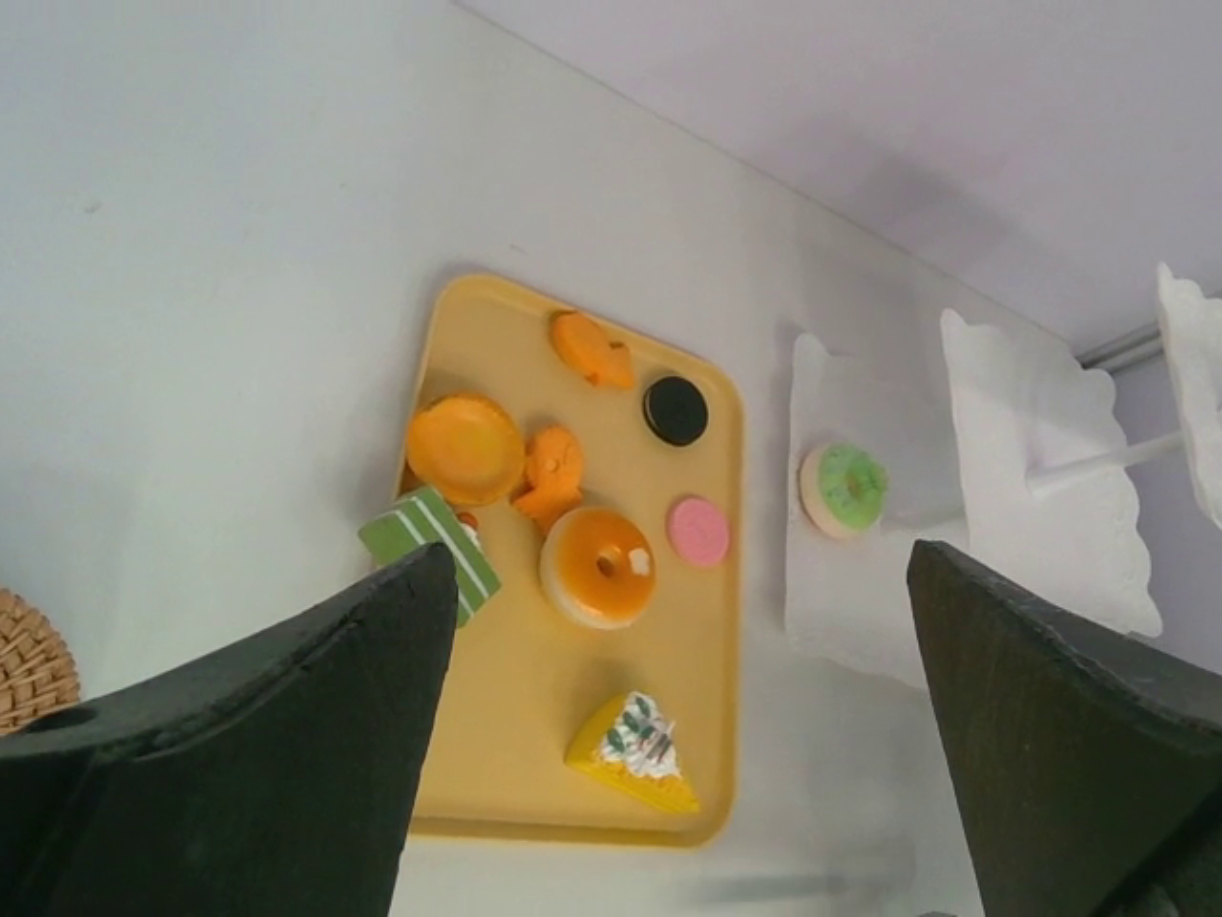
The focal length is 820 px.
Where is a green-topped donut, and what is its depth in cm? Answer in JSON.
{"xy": [841, 476], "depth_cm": 58.8}
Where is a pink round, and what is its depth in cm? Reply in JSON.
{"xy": [695, 524], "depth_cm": 52.8}
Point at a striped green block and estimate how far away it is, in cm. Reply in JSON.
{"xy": [421, 524], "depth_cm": 39.0}
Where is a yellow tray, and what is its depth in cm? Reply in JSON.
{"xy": [537, 669], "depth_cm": 44.0}
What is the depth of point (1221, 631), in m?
0.776
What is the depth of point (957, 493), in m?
0.706
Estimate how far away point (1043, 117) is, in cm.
64.4
